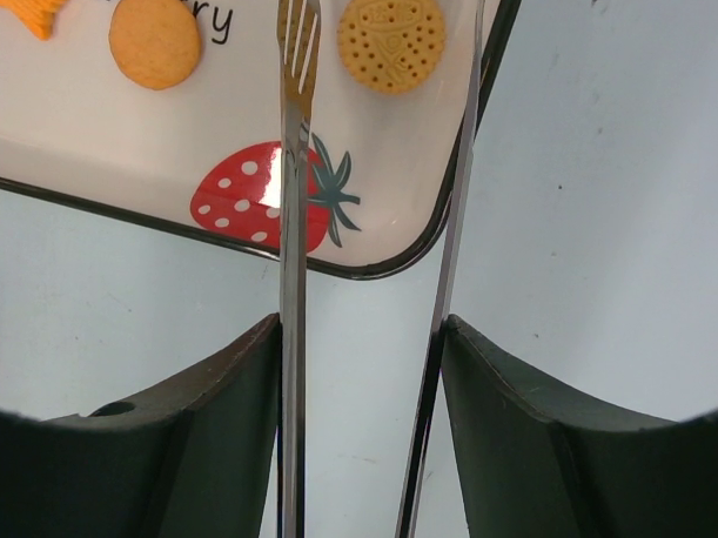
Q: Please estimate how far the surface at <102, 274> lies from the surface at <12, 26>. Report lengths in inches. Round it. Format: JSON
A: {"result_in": 5}
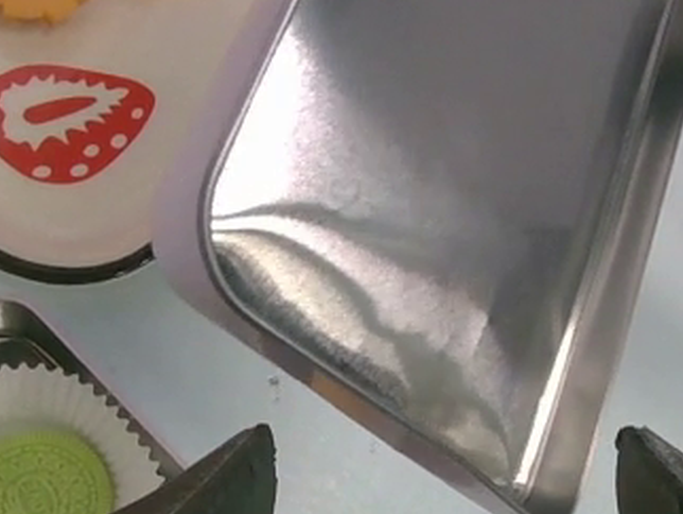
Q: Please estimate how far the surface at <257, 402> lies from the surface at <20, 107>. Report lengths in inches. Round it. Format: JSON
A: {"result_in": 5}
